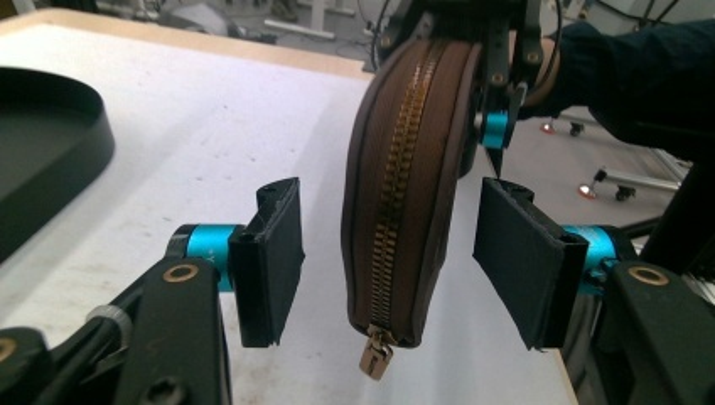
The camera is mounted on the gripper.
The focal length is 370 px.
(1) How long would a straight line from the surface at (322,307) to the pouch seen at (405,194) be? In m, please.
Solution: 0.109 m
(2) Which is farther away in this picture, the pouch seen at (405,194) or the surface at (478,132)?
Solution: the surface at (478,132)
(3) how far is it the surface at (36,269) to the surface at (650,176)
In m, please.
Solution: 2.376 m
